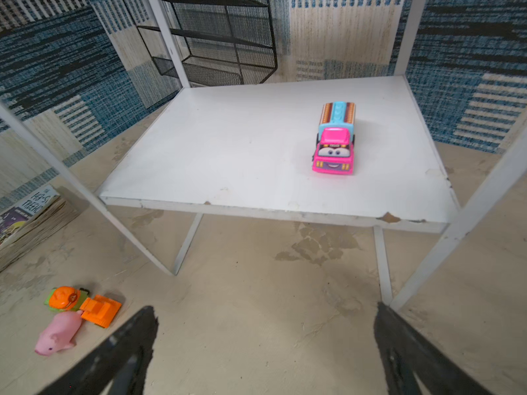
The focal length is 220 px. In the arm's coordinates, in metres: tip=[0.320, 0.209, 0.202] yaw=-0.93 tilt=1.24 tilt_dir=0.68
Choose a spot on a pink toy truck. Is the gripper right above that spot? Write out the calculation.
Pink toy truck: at (334, 142)
Going straight down, the gripper lands at: (289, 382)
Offset right in the picture ~ 0.053 m
Offset up in the picture ~ 0.106 m
Picture right, in the arm's axes = (cos(yaw), sin(yaw)) = (cos(-0.93), sin(-0.93)) = (0.598, -0.802)
Picture up, in the arm's axes = (-sin(yaw), cos(yaw)) = (0.802, 0.598)
Move = offset right * picture right + offset up * picture up = 0.053 * (0.598, -0.802) + 0.106 * (0.802, 0.598) = (0.117, 0.021) m
New position = tip + move = (0.320, 0.209) + (0.117, 0.021) = (0.437, 0.230) m
Length of the move = sqrt(0.117**2 + 0.021**2) = 0.119 m
Lined up (within 0.02 m)? 0.119 >= 0.02, so no
